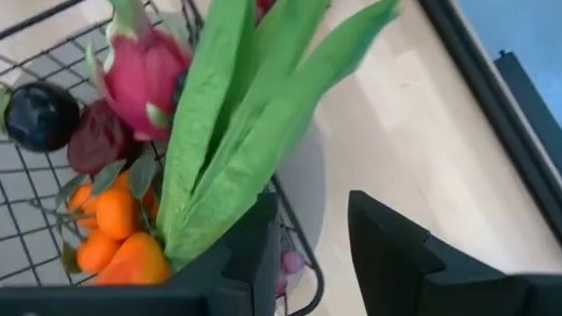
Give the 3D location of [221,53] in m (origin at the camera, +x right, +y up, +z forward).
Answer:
(-0.031, 0.054, 0.176)

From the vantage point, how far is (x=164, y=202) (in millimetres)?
259

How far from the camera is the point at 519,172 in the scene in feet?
1.174

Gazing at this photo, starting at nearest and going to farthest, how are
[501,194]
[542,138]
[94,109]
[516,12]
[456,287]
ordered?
1. [456,287]
2. [94,109]
3. [501,194]
4. [542,138]
5. [516,12]

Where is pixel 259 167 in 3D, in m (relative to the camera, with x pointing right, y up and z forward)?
(-0.012, -0.005, 0.191)

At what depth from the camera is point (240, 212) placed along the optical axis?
225 millimetres

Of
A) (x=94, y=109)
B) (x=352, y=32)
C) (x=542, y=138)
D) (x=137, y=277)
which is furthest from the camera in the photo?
(x=542, y=138)

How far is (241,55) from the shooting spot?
7.04 inches

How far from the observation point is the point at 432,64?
370 mm

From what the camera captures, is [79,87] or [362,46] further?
[79,87]

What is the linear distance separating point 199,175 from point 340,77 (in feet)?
0.390

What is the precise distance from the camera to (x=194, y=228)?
0.825ft

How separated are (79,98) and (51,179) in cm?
9.4

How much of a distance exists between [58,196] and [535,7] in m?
1.442

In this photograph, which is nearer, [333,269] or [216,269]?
[216,269]

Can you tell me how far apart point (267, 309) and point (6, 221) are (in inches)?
15.97

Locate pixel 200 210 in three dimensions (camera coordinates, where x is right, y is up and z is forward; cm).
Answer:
(-5.6, -3.6, 23.6)

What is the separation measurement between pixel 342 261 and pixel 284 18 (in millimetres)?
272

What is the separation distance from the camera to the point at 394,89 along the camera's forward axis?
14.55 inches

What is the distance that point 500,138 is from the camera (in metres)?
0.360

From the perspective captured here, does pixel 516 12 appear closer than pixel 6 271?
No

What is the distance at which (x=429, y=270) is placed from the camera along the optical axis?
0.061 m
